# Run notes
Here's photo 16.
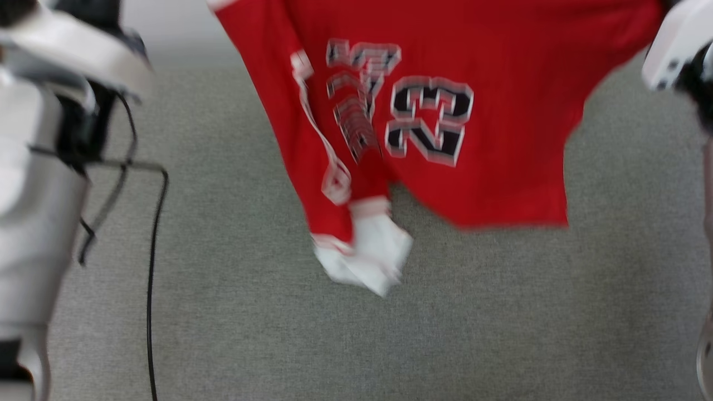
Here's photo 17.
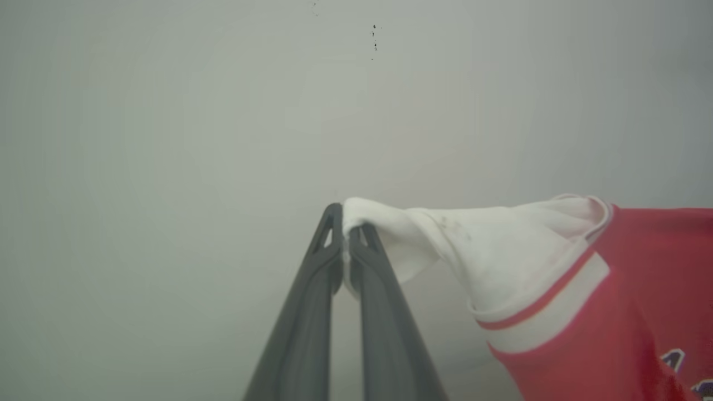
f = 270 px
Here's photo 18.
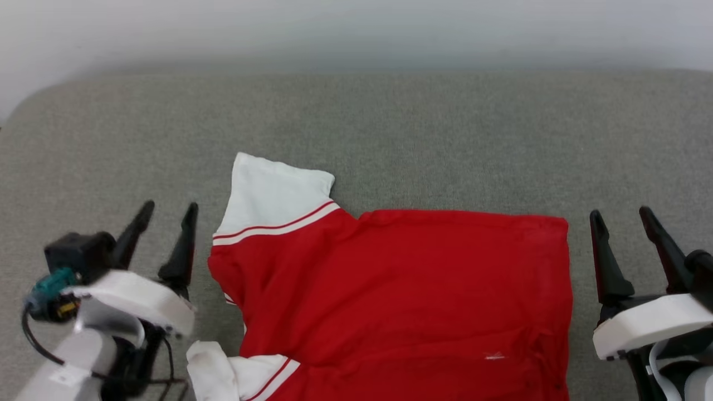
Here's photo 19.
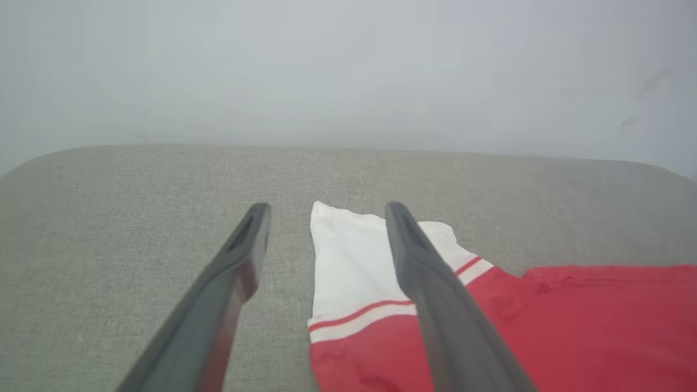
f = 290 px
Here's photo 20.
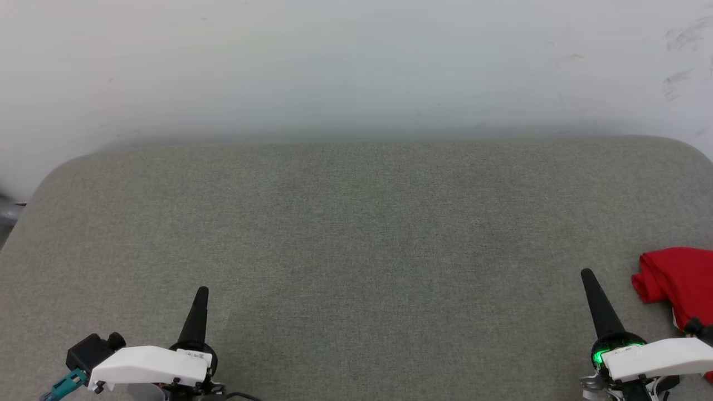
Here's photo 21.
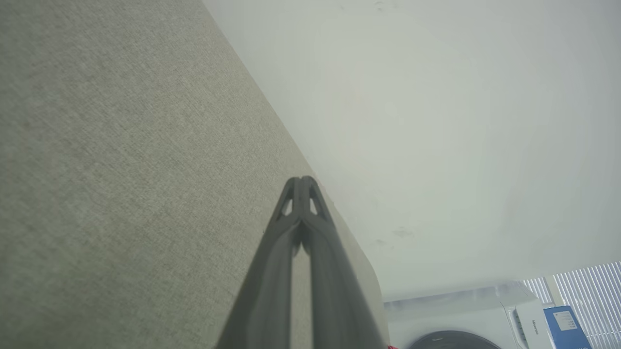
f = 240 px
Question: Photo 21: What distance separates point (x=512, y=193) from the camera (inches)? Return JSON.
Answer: {"result_in": 29.4}

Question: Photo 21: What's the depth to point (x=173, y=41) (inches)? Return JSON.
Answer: {"result_in": 9.5}

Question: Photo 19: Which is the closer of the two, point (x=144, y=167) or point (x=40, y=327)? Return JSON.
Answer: {"result": "point (x=40, y=327)"}

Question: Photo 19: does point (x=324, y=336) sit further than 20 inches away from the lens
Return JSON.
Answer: {"result": false}

